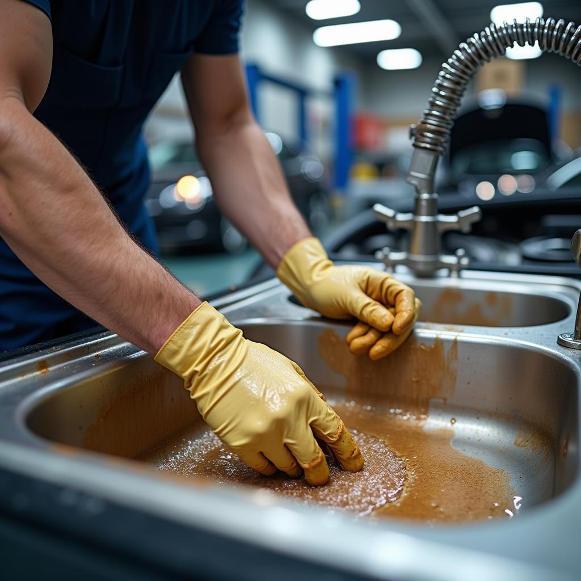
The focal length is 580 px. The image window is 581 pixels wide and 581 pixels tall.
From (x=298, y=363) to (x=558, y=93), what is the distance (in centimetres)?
1043

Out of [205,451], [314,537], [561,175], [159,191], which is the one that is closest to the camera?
[314,537]

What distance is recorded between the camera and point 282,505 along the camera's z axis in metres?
0.37

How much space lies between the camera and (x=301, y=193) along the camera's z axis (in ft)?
21.0

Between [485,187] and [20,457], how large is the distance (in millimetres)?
3549

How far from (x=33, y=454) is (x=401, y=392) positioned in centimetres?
68

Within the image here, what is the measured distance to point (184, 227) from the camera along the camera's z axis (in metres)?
4.91

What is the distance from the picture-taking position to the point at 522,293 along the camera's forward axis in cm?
115

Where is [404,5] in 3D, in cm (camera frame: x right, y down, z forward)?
(199, -500, 1009)

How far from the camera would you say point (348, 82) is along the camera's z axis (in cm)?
720

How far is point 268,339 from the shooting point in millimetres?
1026

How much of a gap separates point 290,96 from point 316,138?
1.25m

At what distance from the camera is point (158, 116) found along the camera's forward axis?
303 inches

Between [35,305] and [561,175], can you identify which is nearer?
[35,305]

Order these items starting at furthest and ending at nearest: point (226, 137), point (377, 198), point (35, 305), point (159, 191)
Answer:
point (377, 198) → point (159, 191) → point (226, 137) → point (35, 305)

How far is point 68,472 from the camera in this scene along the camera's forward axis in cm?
40

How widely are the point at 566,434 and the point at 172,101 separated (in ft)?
26.6

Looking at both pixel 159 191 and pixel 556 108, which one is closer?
pixel 159 191

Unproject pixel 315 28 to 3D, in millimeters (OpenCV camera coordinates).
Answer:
(498, -5299, 11625)

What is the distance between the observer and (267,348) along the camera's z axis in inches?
30.5

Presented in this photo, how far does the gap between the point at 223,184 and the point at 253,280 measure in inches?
8.9

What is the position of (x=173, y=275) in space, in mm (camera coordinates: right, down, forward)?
(-157, -20, 773)

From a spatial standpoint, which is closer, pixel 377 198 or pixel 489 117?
pixel 489 117
